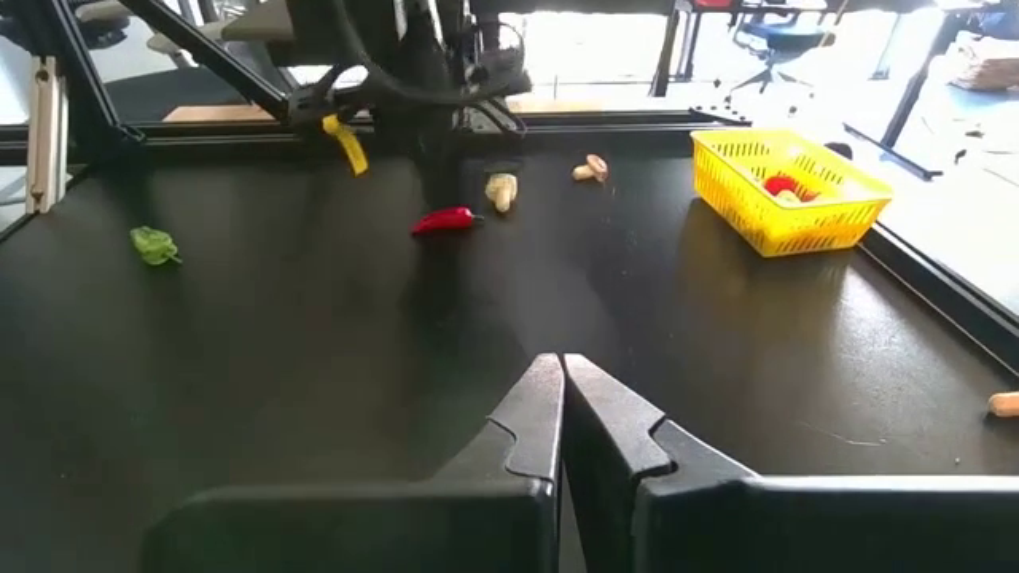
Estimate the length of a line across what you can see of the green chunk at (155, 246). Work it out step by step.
Actual size ≈ 3.2 cm
Edges: (145, 226), (163, 262)
Size in pixels = sqrt((163 - 145)^2 + (262 - 226)^2) = 40 px
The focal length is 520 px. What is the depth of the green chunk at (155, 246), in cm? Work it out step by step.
Distance from the camera = focal length * actual size / size in pixels = 520 * 3.2 / 40 = 41.6 cm
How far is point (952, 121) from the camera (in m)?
3.08
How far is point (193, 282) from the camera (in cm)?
39.0
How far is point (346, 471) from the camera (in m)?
0.27
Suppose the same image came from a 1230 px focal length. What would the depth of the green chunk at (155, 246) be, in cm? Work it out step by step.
Distance from the camera = focal length * actual size / size in pixels = 1230 * 3.2 / 40 = 98.4 cm
